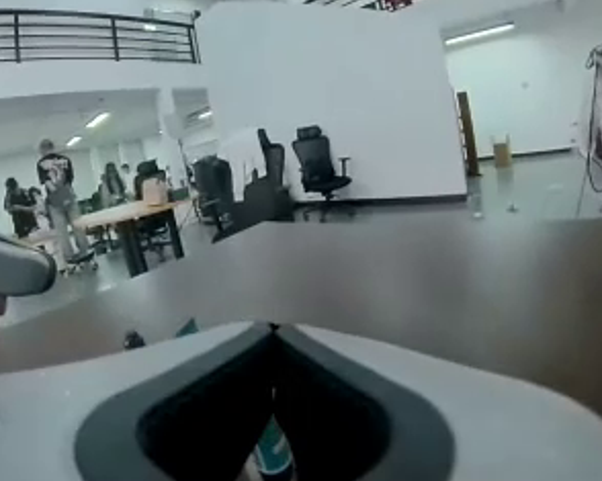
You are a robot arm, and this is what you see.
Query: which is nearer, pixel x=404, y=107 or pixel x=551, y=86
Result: pixel x=404, y=107
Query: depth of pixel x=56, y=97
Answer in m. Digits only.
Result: 3.28
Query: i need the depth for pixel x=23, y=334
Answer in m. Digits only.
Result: 0.41
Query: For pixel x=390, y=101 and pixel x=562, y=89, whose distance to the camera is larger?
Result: pixel x=562, y=89
